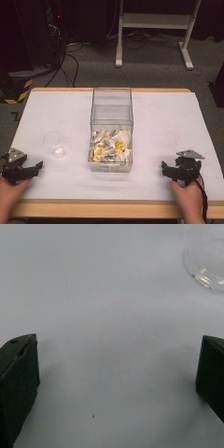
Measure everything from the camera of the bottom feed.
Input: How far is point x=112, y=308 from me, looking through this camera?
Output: 12.6 cm
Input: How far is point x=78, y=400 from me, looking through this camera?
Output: 10.1 cm
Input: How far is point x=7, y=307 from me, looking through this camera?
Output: 12.3 cm
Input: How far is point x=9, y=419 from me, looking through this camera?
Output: 6.5 cm
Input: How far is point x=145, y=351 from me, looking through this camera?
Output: 11.5 cm
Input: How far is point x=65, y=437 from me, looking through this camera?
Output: 9.4 cm
